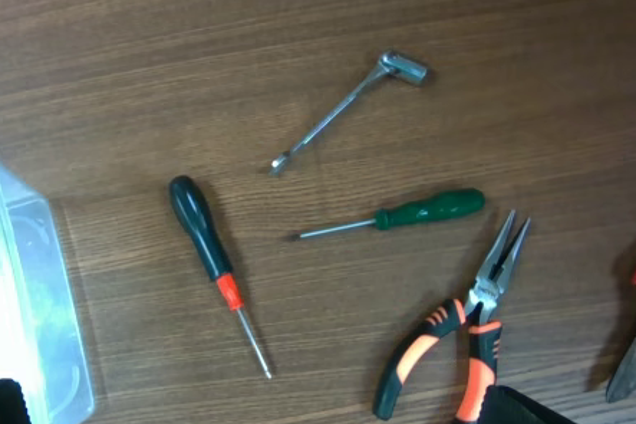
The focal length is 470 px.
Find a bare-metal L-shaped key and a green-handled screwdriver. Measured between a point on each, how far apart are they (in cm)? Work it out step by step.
Bare-metal L-shaped key: pixel (394, 65), depth ≈ 33.7 cm
Green-handled screwdriver: pixel (451, 204), depth ≈ 30.9 cm
Offset across the image ≈ 10.7 cm
Depth offset = 33.7 − 30.9 = 2.8 cm
Total distance = √(offset across the image² + depth offset²) = √(10.7² + 2.8²) = 11.1 cm
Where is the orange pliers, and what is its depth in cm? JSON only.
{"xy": [454, 314], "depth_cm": 29.6}
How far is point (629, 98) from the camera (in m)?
0.334
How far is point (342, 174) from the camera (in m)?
0.334
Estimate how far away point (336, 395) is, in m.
0.305
